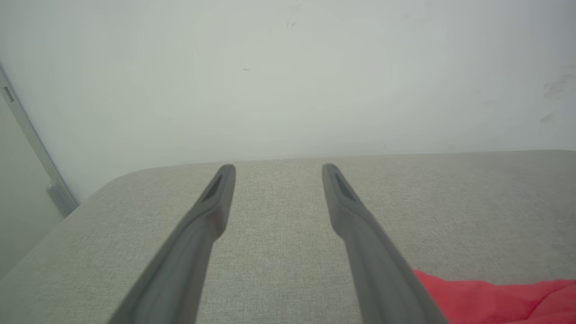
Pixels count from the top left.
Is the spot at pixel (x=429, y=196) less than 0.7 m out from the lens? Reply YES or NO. YES.
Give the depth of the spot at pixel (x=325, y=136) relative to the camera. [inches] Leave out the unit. 23.6
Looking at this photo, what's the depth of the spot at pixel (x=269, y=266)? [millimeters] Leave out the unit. 233
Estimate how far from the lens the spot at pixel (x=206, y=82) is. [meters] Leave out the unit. 0.529
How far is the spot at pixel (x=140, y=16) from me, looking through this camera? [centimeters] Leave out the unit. 46.2
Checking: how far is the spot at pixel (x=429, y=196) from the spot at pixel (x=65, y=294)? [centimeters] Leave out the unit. 46.0
